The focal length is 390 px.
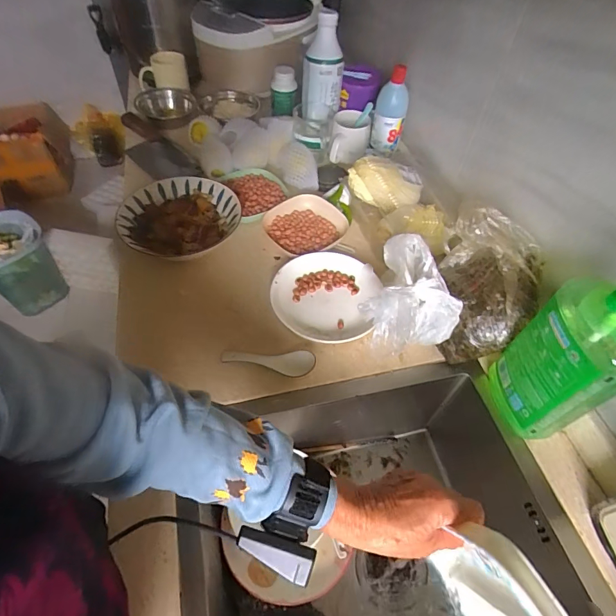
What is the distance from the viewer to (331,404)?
547mm

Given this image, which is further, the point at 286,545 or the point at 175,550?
the point at 175,550

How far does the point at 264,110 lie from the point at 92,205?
5.208ft

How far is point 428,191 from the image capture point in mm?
752

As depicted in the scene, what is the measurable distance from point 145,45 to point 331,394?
107.9 centimetres

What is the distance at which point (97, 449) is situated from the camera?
0.26 metres

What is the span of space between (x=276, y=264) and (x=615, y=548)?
58.7 centimetres

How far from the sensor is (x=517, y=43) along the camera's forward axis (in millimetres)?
535

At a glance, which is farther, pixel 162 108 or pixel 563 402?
pixel 162 108

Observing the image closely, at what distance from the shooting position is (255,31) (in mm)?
873

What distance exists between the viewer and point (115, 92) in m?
2.13

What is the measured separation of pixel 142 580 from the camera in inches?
16.06

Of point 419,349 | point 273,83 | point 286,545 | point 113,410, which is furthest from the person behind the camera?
point 273,83

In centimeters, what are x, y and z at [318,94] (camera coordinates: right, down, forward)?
(2.3, -44.5, 81.7)

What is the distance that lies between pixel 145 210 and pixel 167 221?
0.06 m

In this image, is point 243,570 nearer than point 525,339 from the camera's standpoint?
No

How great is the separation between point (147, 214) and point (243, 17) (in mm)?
556

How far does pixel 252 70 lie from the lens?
1.02 meters

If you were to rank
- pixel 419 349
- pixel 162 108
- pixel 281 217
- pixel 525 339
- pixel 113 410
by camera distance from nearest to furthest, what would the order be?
pixel 113 410, pixel 525 339, pixel 419 349, pixel 281 217, pixel 162 108

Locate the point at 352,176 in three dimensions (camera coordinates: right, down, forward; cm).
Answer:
(7.9, -23.4, 70.0)

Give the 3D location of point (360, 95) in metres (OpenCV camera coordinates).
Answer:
(0.114, -0.461, 0.849)

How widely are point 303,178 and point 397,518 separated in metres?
0.65

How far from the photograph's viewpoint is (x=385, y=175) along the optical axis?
69.2 cm
